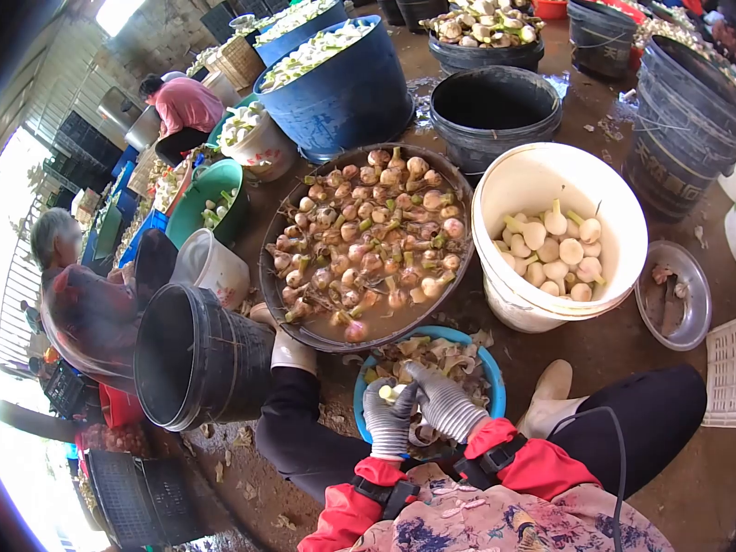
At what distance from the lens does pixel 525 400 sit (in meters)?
0.598

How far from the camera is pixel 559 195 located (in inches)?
19.74

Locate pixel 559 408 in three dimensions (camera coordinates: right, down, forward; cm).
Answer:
(36.2, 25.6, 41.2)

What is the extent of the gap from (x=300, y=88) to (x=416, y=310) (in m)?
0.769

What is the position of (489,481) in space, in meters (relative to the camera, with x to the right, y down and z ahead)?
(0.171, 0.306, 0.312)

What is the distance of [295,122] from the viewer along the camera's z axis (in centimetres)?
91.6

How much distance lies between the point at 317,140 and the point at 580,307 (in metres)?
1.022

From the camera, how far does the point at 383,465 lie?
35.0 centimetres

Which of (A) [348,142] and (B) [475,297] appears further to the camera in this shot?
(A) [348,142]

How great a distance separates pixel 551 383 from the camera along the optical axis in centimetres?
52.7

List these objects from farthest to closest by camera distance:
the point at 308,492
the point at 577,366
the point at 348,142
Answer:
the point at 348,142
the point at 577,366
the point at 308,492

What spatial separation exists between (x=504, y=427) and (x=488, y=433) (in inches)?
0.96

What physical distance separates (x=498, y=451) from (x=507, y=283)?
9.63 inches

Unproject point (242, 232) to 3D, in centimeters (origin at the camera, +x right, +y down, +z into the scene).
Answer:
(-59.5, -20.8, 125.1)

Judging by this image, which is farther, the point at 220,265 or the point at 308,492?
the point at 220,265

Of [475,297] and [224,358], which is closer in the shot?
[224,358]

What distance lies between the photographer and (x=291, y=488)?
717 mm

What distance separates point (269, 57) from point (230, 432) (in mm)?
1877

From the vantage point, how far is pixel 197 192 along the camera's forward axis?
1400 millimetres

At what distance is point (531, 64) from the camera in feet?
1.819

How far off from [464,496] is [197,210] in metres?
1.695

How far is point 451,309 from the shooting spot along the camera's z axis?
747 millimetres

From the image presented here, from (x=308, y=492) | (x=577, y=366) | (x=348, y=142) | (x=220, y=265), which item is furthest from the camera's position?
(x=348, y=142)
